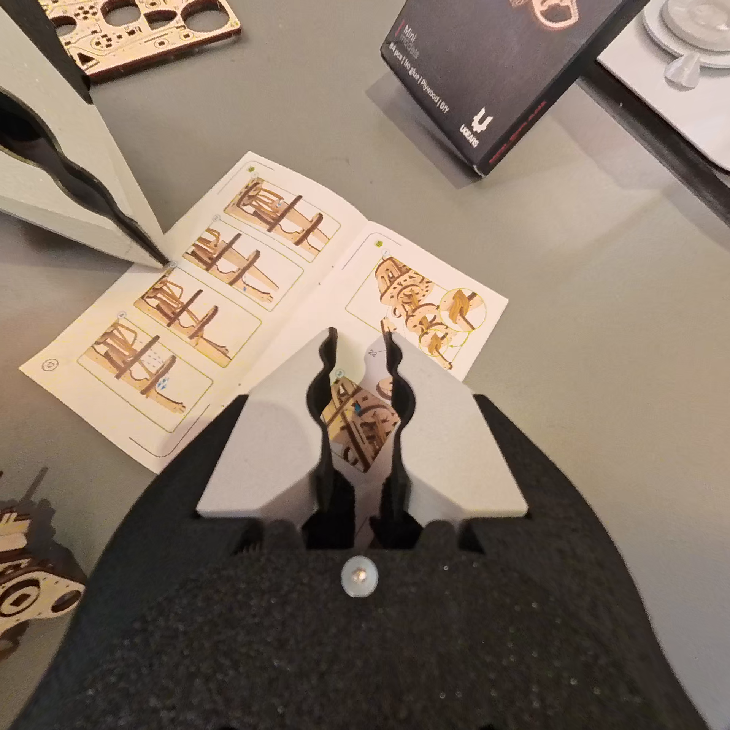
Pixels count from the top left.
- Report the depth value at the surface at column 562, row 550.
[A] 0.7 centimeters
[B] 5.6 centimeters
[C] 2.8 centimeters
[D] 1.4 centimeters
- B
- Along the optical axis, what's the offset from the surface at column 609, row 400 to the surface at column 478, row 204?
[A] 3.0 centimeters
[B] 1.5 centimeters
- A
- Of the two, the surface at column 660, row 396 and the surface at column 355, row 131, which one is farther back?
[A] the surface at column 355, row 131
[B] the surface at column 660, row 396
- A
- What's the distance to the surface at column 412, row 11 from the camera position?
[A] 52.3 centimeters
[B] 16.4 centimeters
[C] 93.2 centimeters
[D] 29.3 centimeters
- B
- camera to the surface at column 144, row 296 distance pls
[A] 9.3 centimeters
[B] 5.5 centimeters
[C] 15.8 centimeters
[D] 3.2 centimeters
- C
